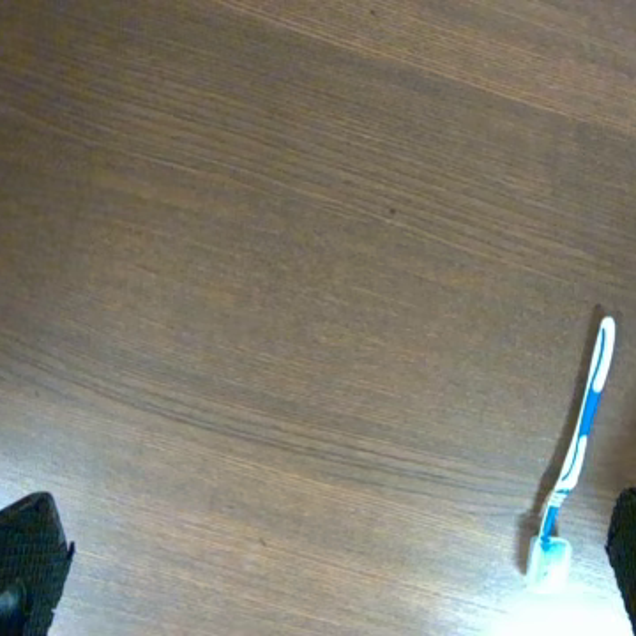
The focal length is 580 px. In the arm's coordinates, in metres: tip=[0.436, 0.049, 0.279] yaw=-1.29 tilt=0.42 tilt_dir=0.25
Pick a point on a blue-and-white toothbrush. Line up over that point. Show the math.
Blue-and-white toothbrush: pixel (548, 571)
Going straight down, the gripper lands at: (337, 353)
Error right in the picture ≈ 0.142 m
Error up in the picture ≈ -0.144 m
Picture right, in the arm's axes = (cos(yaw), sin(yaw)) = (cos(-1.29), sin(-1.29)) = (0.277, -0.961)
Picture up, in the arm's axes = (-sin(yaw), cos(yaw)) = (0.961, 0.277)
Move = error right × picture right + error up × picture up = 0.142 × (0.277, -0.961) + (-0.144) × (0.961, 0.277) = (-0.099, -0.176) m
Goal = tip + move = (0.436, 0.049) + (-0.099, -0.176) = (0.337, -0.127) m
Length of the move = √((-0.099)² + (-0.176)²) = 0.202 m
Lined up already (within 0.02 m)? 0.202 ≥ 0.02, so no
